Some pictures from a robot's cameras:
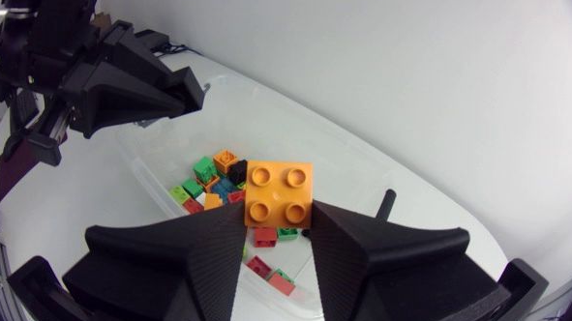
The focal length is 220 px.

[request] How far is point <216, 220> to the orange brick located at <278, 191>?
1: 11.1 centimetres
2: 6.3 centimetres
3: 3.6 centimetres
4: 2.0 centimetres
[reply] 3
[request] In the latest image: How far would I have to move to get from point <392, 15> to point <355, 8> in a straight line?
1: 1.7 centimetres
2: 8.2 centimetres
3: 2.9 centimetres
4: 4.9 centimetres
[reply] 2
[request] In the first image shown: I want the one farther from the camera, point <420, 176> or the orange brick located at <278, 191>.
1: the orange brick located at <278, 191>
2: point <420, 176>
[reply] 2
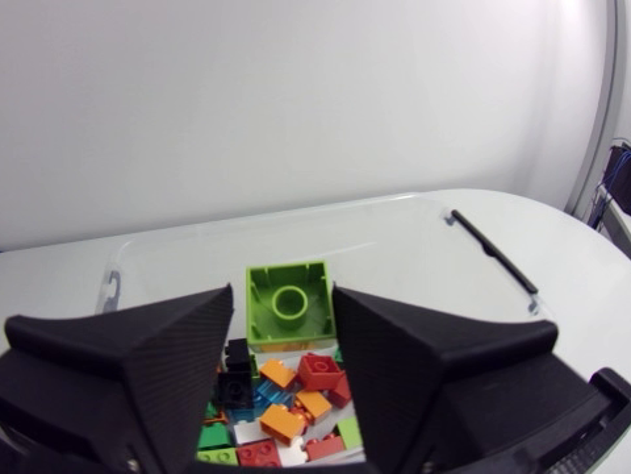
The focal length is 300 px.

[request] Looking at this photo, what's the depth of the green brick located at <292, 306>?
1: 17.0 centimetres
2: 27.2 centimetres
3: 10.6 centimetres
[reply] 3
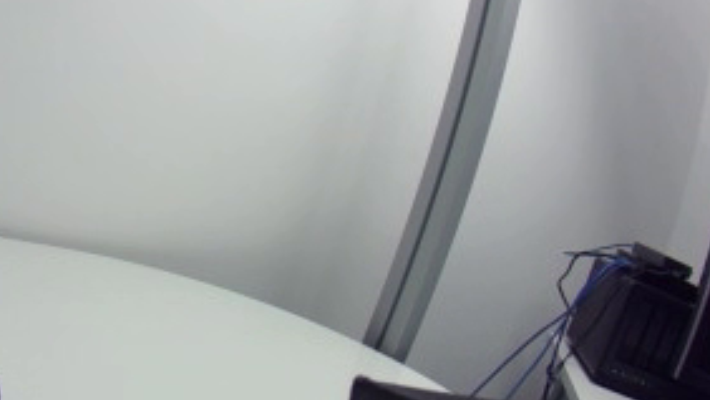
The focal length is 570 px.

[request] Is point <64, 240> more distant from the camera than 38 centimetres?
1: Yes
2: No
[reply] 1
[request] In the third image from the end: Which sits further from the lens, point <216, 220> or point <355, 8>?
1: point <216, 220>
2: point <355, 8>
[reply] 2
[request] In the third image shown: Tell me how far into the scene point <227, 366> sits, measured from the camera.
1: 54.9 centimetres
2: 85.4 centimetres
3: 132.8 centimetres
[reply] 1
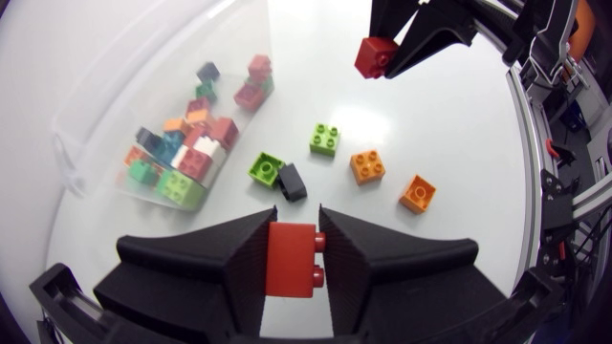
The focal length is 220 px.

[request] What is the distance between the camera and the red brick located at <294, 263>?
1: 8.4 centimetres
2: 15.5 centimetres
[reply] 1
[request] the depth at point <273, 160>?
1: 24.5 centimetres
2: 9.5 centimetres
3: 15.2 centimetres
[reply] 1
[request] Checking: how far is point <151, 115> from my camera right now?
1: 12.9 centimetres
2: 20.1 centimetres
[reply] 1
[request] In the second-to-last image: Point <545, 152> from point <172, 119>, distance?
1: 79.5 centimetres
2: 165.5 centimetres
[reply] 1
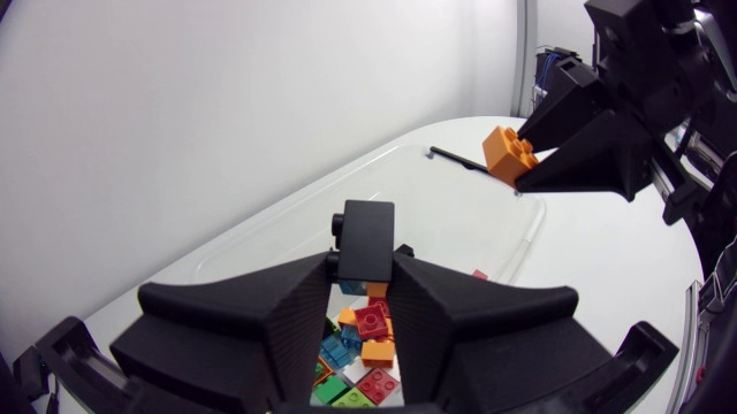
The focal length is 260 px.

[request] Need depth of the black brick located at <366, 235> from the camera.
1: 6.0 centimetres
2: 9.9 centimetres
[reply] 2
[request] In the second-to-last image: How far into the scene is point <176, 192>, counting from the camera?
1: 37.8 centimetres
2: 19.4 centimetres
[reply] 2
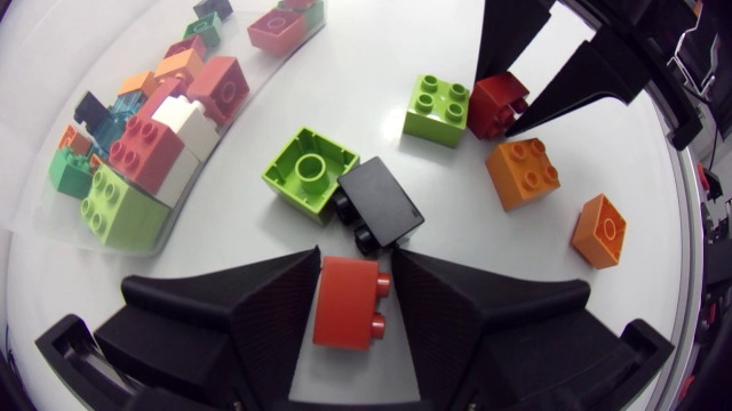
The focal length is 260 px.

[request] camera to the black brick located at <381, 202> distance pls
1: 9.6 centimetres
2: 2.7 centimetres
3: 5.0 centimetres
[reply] 1
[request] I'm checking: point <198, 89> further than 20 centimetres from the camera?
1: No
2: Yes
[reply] 1
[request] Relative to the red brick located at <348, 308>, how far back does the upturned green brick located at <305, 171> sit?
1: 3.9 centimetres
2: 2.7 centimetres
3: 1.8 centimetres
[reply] 1
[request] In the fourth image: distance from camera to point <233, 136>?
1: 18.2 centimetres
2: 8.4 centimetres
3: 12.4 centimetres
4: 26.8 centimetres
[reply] 4
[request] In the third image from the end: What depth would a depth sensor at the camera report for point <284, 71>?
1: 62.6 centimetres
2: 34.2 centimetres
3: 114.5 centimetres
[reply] 2
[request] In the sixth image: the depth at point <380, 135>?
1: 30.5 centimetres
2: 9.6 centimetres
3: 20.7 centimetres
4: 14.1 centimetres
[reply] 4
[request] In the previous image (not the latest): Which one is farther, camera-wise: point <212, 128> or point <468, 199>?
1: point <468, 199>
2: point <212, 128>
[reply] 2
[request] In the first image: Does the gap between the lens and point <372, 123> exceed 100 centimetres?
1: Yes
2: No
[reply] 2
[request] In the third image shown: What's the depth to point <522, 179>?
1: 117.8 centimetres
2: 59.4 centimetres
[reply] 1
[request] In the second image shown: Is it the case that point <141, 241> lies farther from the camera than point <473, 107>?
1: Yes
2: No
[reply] 2
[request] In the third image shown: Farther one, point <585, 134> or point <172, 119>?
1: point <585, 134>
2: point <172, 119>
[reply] 1
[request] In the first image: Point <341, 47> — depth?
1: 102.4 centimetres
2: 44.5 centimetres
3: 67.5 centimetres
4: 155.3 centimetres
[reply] 2
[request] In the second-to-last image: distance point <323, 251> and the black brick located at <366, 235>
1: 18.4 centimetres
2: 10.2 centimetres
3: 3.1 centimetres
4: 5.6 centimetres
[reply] 1
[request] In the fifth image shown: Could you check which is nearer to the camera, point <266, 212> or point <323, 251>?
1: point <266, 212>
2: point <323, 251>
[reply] 2
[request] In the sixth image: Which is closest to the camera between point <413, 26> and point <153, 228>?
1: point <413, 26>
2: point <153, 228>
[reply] 2
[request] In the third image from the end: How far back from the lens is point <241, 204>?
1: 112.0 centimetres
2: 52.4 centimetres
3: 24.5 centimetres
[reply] 3
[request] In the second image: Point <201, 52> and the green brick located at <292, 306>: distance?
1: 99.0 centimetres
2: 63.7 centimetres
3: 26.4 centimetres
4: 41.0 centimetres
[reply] 4
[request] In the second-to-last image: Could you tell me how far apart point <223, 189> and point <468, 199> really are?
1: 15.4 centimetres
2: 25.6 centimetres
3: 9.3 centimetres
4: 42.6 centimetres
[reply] 4
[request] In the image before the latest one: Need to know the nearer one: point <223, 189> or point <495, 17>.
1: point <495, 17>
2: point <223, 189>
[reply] 2
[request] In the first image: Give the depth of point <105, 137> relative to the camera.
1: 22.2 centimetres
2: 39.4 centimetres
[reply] 2
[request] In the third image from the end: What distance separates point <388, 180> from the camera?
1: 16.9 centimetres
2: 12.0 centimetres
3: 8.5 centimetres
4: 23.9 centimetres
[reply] 4
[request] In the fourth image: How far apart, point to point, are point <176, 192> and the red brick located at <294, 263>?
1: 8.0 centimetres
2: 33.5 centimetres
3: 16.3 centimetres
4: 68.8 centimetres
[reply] 3
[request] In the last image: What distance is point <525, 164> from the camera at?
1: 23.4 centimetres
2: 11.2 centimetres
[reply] 2
